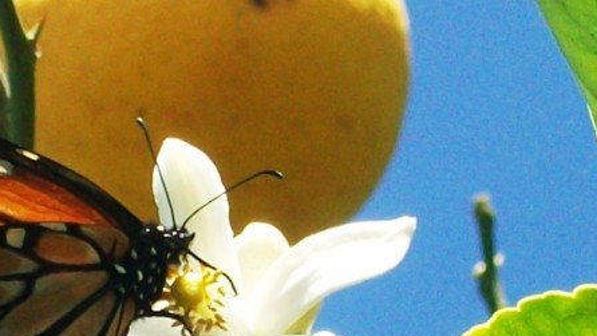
* **Euclidean distance the flower petal @ (325, 269) to the yellow lemon @ (213, 39):** 67 mm
* **farther target (the white flower @ (234, 329), the yellow lemon):** the yellow lemon
